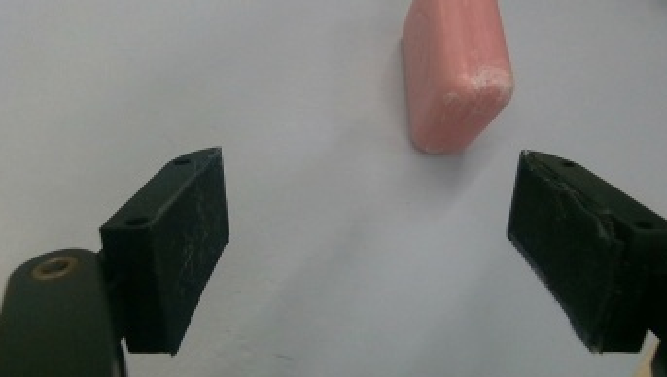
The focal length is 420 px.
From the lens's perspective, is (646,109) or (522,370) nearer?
(522,370)

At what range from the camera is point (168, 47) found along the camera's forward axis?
210 mm

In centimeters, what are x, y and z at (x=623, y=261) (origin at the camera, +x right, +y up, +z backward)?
(4.9, -1.2, -7.0)

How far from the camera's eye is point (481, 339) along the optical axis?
0.572 ft

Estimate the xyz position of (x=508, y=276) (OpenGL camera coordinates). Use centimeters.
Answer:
(7.8, -3.9, -18.6)

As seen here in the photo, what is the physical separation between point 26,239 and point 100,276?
0.424 feet

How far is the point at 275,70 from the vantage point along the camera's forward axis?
0.695 ft

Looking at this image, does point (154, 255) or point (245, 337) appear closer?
point (154, 255)

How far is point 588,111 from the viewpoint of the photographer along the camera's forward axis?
0.737ft

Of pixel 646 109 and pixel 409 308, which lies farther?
pixel 646 109

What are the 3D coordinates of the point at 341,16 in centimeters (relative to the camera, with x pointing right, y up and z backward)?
(0.4, 9.4, -22.9)

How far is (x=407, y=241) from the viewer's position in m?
0.186

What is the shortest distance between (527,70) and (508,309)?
0.131 metres

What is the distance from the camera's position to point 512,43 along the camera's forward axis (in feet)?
0.770

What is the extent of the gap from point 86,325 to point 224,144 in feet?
0.461

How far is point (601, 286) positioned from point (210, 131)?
0.166 meters

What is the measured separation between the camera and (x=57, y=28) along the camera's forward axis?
0.679 feet

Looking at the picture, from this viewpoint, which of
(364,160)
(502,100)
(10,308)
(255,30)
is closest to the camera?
(10,308)

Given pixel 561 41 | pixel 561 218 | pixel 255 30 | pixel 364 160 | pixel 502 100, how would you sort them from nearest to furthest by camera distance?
pixel 561 218
pixel 502 100
pixel 364 160
pixel 255 30
pixel 561 41

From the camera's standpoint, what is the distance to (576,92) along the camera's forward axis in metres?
0.228

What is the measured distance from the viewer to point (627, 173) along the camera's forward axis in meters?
0.213

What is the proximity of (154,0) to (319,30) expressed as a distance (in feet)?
0.285

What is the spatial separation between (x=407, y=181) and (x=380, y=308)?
0.059 m
